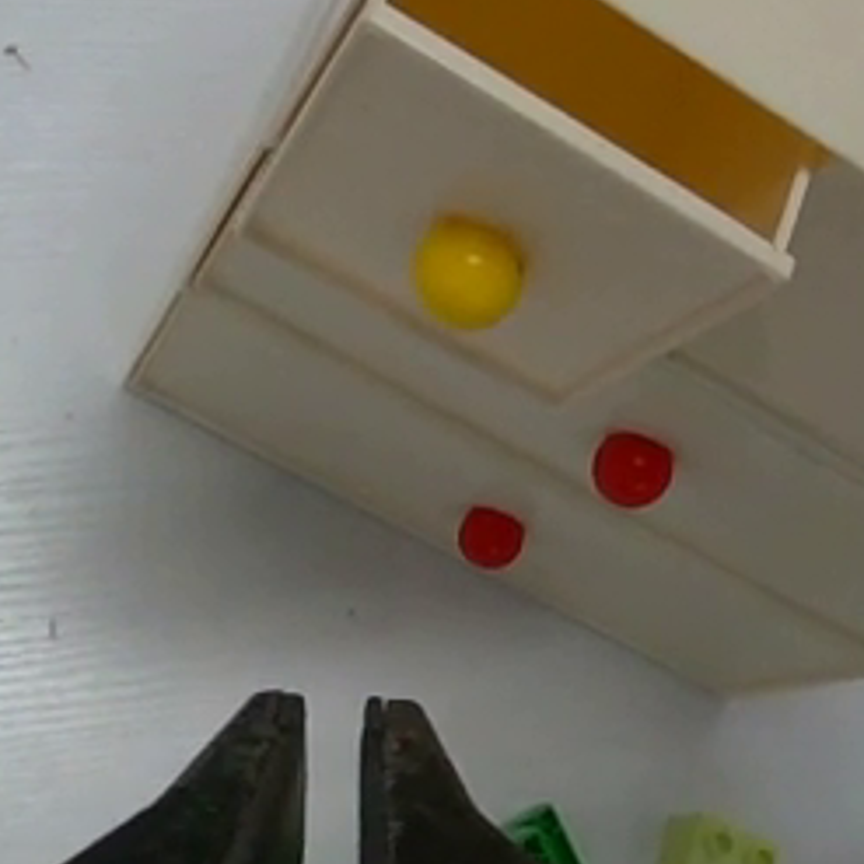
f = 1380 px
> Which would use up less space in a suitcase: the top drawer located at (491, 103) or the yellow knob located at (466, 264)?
The yellow knob
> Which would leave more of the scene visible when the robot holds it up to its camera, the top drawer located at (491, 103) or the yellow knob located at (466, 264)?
The yellow knob
